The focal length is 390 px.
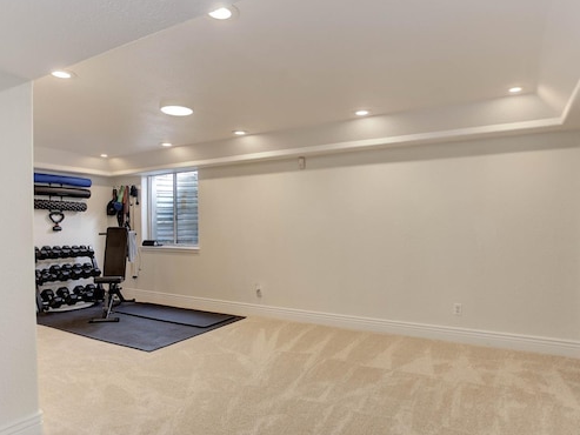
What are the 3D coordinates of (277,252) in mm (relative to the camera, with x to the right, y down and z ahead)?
(-169, 460, 5066)

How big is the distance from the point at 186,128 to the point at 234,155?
755 millimetres

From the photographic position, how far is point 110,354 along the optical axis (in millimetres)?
3732

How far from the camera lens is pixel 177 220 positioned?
21.2 feet

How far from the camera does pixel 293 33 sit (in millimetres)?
2335

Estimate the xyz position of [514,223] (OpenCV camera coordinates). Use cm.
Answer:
(218, 6, 370)

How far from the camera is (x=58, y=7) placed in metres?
1.54

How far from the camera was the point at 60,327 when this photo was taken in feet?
15.8

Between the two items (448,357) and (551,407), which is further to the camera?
(448,357)

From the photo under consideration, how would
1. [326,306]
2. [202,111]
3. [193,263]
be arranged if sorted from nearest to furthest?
[202,111] → [326,306] → [193,263]

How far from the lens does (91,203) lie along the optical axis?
21.8 ft

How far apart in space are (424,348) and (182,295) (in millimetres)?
3726

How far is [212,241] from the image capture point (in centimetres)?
565

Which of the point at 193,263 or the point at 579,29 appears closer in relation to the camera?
the point at 579,29

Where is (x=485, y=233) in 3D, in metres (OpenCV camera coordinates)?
(1.96, 0.16, 3.83)

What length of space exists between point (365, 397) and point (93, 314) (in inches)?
174

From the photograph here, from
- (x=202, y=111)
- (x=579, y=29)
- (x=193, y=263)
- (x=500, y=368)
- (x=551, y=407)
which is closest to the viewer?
(x=579, y=29)

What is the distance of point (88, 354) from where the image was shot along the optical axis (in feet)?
12.3

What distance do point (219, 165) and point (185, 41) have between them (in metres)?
3.05

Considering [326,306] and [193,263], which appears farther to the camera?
[193,263]

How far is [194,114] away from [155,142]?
64.6 inches

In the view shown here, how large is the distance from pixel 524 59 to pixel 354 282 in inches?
108

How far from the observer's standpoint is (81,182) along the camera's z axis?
6294 mm
